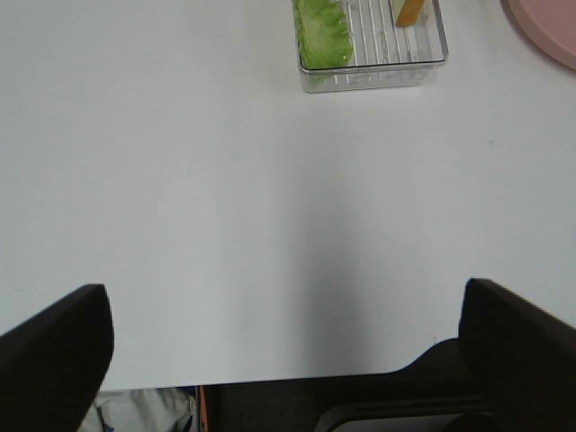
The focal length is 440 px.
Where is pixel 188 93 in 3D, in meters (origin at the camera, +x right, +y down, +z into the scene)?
(-0.096, -0.101, 0.436)

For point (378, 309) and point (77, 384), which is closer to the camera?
point (77, 384)

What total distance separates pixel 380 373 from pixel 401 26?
343 mm

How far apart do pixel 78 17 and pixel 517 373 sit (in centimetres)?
49.9

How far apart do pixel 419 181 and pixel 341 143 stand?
0.266ft

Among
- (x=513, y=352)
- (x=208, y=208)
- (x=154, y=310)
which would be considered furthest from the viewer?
(x=208, y=208)

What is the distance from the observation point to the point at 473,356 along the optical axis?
11.5cm

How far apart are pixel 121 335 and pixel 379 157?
0.277 metres

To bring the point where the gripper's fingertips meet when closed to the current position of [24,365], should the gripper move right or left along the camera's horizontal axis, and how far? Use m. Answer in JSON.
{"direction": "left", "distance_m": 0.048}

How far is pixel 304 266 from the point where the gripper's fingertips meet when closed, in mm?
272

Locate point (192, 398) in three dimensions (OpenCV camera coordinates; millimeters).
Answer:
(-86, 184, 408)

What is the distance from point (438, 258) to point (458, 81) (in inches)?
7.11

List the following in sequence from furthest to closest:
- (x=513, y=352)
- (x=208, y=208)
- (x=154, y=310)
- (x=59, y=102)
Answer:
(x=59, y=102), (x=208, y=208), (x=154, y=310), (x=513, y=352)

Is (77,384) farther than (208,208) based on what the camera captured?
No

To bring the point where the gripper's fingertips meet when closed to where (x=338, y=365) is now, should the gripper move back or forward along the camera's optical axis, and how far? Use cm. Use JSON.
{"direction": "forward", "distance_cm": 24.9}

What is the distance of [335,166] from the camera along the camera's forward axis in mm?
418

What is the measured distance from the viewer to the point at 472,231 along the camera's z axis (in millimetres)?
402

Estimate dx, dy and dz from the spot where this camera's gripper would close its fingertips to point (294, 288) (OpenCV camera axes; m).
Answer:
(0.007, 0.048, 0.265)

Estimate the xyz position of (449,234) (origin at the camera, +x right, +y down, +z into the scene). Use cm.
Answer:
(14.7, 3.4, 40.1)

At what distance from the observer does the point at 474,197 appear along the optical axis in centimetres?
41.1

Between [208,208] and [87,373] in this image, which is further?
[208,208]

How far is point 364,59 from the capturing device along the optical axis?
45.0 centimetres

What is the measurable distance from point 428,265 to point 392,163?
0.099 meters

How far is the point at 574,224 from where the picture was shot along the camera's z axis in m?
0.405

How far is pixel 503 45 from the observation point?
458mm

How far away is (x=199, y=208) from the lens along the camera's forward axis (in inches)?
15.91

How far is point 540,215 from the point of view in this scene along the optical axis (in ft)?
1.336
